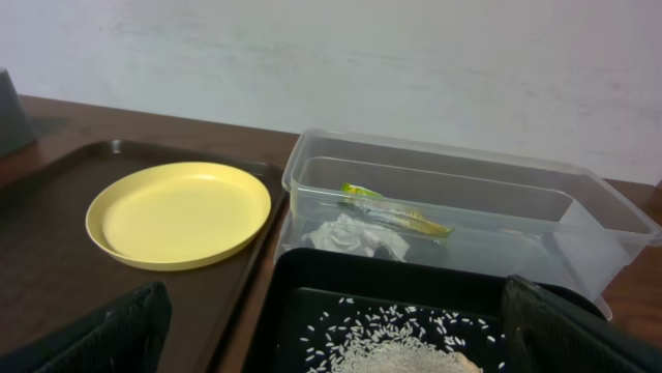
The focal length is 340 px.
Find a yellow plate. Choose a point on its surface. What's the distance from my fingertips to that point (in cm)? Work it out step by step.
Where the fingertips would meet: at (327, 308), depth ≈ 9.5 cm
Yellow plate: at (180, 213), depth ≈ 37.8 cm
Forward = object depth - fingertip depth = 37.8 - 9.5 = 28.3 cm
Right of the fingertips ≈ -16.6 cm
Down from the fingertips ≈ -0.2 cm
Straight-line distance = √(forward² + right² + down²) = √(28.3² + (-16.6)² + (-0.2)²) = 32.8 cm
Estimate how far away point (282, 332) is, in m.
0.27
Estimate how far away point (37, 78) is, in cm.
61.5
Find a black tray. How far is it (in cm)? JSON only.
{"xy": [63, 278], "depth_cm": 29.1}
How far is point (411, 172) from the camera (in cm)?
38.2
